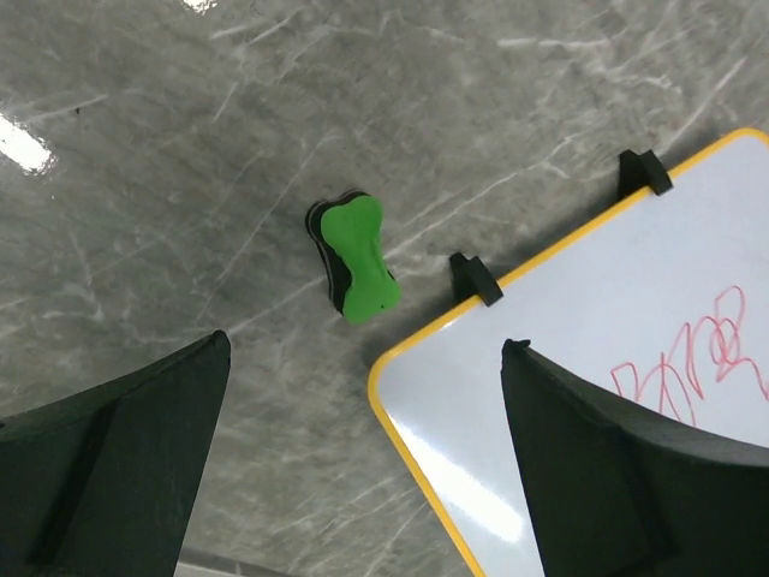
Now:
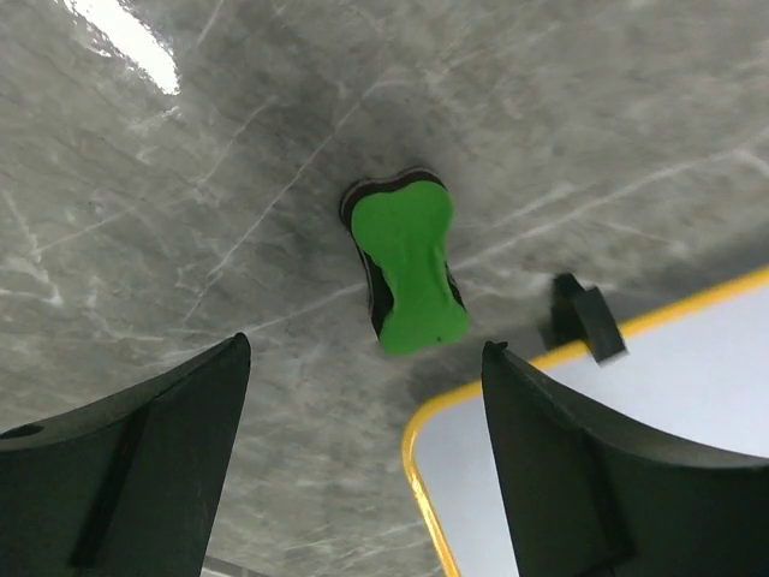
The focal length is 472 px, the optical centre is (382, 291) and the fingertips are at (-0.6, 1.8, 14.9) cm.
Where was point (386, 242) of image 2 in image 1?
[343, 239]
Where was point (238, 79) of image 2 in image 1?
[238, 142]
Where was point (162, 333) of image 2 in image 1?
[178, 334]
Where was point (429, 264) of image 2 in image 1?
[372, 251]
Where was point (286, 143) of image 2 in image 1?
[269, 181]
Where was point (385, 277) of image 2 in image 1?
[344, 262]
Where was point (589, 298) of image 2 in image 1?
[474, 264]
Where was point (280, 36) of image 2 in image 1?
[264, 114]
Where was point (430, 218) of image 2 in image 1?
[370, 219]
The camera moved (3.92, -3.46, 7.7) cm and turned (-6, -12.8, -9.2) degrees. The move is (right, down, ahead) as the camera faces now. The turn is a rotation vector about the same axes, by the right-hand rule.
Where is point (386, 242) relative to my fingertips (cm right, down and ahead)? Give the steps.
Same point in image 1: (343, 239)
Lens distortion: small
With the camera's turn undone = (343, 239) rotated by (6, 12.8, 9.2) degrees = (462, 190)
Parallax in x = 462 − 386 = 76 px
Pixels from centre = 462 − 382 = 80 px
Depth = (focal length × move right − pixels from centre × move ahead) / parallax = (472 × 3.92 − 80 × 7.7) / 76 = (1850.24 − 616) / 76 = 1234.24 / 76 = 16.2 cm
Right of the camera = (x − centre x) × depth / focal length = (386 − 382) × 16.2 / 472 = 0.1 cm
Down from the camera = (y − centre y) × depth / focal length = (242 − 291) × 16.2 / 472 = -1.7 cm
From the fingertips = (right, down, depth) − fingertips = (0.1, -1.7, 16.2) − (-0.6, 1.8, 14.9) = (0.7, -3.5, 1.3) cm
Between the fingers? no
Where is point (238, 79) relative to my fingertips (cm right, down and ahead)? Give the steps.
Same point in image 1: (238, 142)
Lens distortion: small
With the camera's turn undone = (238, 142) rotated by (6, 12.8, 9.2) degrees = (373, 79)
Parallax in x = 373 − 238 = 135 px
Pixels from centre = 373 − 382 = -9 px
Depth = (focal length × move right − pixels from centre × move ahead) / parallax = (472 × 3.92 − (-9) × 7.7) / 135 = (1850.24 − (-69.3)) / 135 = 1919.54 / 135 = 14.2 cm
Right of the camera = (x − centre x) × depth / focal length = (238 − 382) × 14.2 / 472 = -4.3 cm
Down from the camera = (y − centre y) × depth / focal length = (79 − 291) × 14.2 / 472 = -6.4 cm
From the fingertips = (right, down, depth) − fingertips = (-4.3, -6.4, 14.2) − (-0.6, 1.8, 14.9) = (-3.7, -8.2, -0.7) cm
Between the fingers? no
